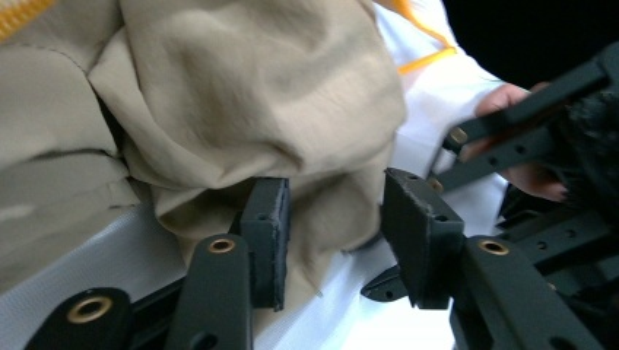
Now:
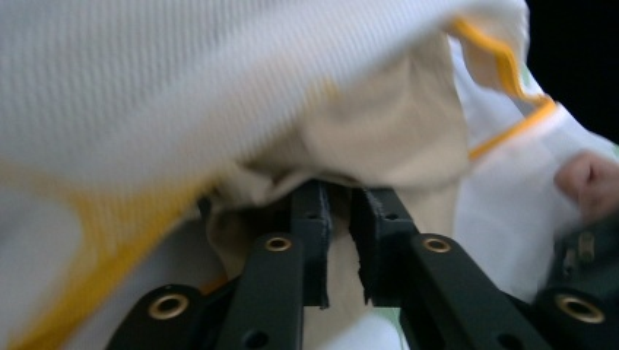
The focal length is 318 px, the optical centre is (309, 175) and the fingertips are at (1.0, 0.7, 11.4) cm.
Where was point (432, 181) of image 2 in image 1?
[377, 147]
